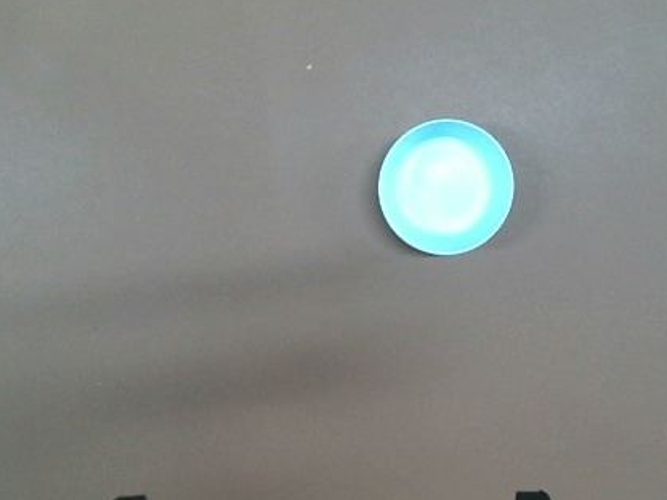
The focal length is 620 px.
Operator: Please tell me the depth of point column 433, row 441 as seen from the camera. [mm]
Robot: Roughly 624 millimetres.
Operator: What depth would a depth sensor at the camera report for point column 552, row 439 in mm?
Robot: Roughly 610 millimetres.
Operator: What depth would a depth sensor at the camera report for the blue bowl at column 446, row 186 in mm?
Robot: Roughly 587 millimetres.
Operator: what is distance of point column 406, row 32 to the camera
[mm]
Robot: Roughly 582 millimetres.
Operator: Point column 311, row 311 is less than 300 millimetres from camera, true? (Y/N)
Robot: N.
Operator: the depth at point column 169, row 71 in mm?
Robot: Roughly 611 millimetres.
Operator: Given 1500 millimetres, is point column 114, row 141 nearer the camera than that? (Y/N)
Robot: Y.
